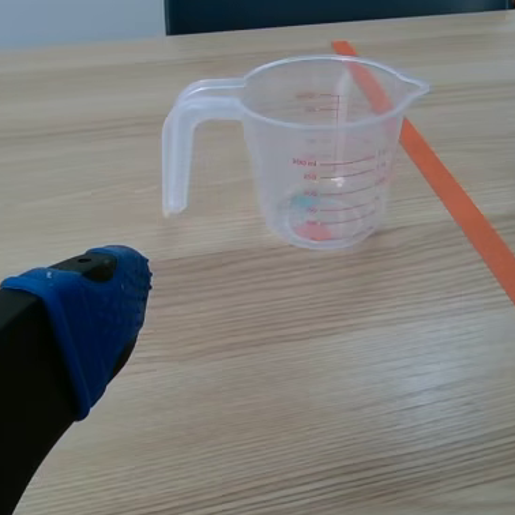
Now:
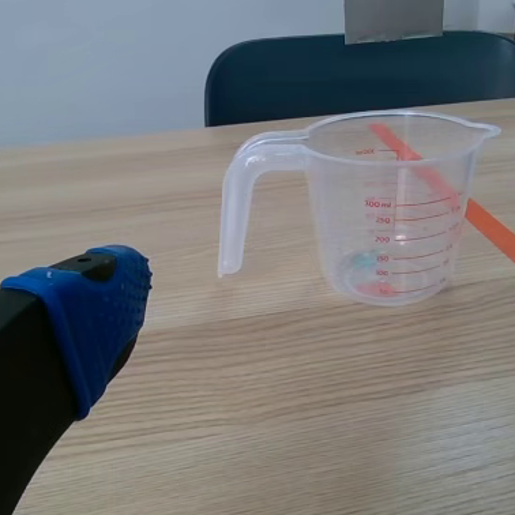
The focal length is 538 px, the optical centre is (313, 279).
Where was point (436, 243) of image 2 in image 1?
[362, 196]
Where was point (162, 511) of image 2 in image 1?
[104, 437]
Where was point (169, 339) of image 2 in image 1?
hidden
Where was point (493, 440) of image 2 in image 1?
[390, 380]
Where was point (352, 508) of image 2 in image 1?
[262, 437]
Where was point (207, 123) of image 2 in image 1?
[168, 30]
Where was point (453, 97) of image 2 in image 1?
[423, 8]
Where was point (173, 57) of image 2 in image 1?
out of view
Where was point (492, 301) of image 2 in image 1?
[416, 247]
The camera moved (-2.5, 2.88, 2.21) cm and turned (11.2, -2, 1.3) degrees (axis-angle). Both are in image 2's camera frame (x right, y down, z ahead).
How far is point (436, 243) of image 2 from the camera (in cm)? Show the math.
In image 1: (362, 196)
Lens distortion: small
With the camera's turn undone = (362, 196) rotated by (-11.2, 2, -1.3) degrees = (380, 300)
Shift in y = 300 − 243 = 57 px
Pixels from centre = 300 − 279 = 21 px
Depth = (focal length × move down − pixels from centre × move ahead) ÷ shift = (538 × 2.88 − 21 × 2.21) ÷ 57 = (1549.44 − 46.41) ÷ 57 = 1503.03 ÷ 57 = 26.4 cm
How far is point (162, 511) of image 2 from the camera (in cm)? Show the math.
In image 1: (104, 437)
Lens distortion: small
With the camera's turn undone = (104, 437) rotated by (-11.2, 2, -1.3) degrees = (114, 562)
Shift in y = 562 − 511 = 51 px
Pixels from centre = 562 − 279 = 283 px
Depth = (focal length × move down − pixels from centre × move ahead) ÷ shift = (538 × 2.88 − 283 × 2.21) ÷ 51 = (1549.44 − 625.43) ÷ 51 = 924.01 ÷ 51 = 18.1 cm
